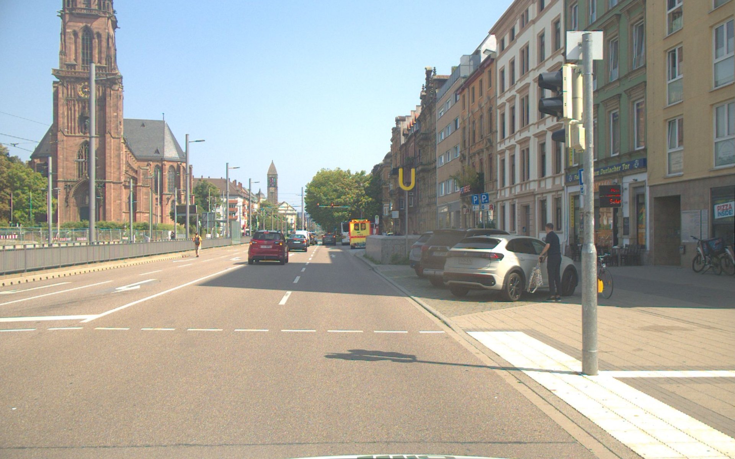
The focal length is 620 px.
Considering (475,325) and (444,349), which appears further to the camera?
(475,325)

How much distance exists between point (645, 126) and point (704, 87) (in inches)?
171

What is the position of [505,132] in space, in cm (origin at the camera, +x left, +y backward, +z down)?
(-1016, -4759, -684)

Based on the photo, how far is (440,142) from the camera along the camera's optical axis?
75.2 meters

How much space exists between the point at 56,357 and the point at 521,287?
10.1 m

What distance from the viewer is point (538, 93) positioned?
40.4 metres

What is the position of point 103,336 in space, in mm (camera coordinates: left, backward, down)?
(3827, -8761, 1488)

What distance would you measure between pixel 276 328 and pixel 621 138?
24.2m

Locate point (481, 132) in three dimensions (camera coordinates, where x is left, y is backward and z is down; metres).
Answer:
(-9.64, -55.51, -8.03)

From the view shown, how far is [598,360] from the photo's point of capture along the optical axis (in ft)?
24.3

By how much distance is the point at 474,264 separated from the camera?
14072 mm

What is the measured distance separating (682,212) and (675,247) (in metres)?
2.60

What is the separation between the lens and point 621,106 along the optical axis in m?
29.1

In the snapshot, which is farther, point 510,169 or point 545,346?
point 510,169

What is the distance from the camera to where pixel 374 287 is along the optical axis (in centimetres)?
1734

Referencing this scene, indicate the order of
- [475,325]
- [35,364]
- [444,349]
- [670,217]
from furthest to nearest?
[670,217] > [475,325] > [444,349] > [35,364]

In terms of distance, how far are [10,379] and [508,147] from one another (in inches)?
1681

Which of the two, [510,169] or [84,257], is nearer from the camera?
[84,257]

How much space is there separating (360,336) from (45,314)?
20.0ft

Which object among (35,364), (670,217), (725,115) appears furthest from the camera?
(670,217)

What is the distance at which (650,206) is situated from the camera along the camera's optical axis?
1042 inches

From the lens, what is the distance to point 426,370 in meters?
6.80

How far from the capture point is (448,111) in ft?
226
